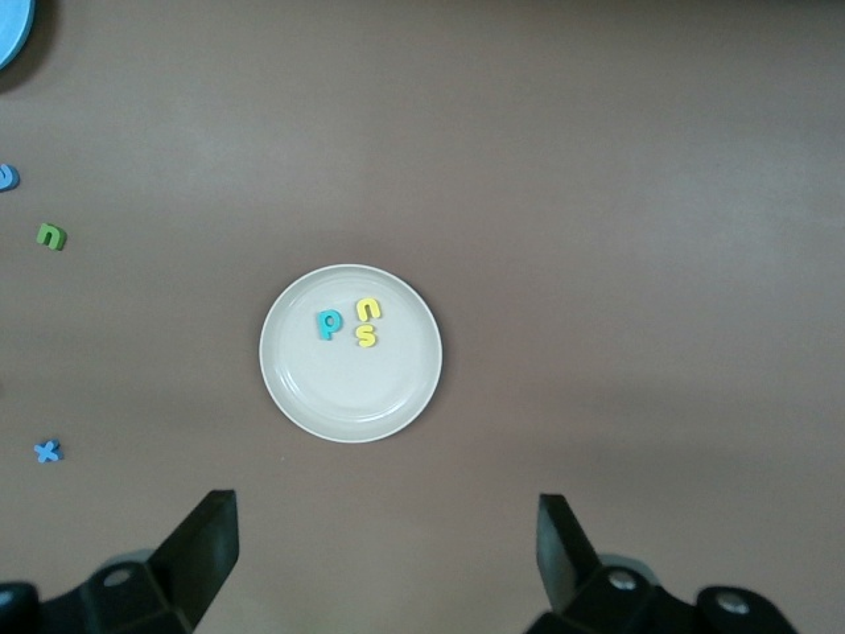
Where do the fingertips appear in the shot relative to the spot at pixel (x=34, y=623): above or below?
Above.
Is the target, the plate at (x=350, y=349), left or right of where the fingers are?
Left.
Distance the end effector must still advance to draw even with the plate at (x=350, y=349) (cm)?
About 41.3 centimetres.
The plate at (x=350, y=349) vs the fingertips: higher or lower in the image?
Higher.
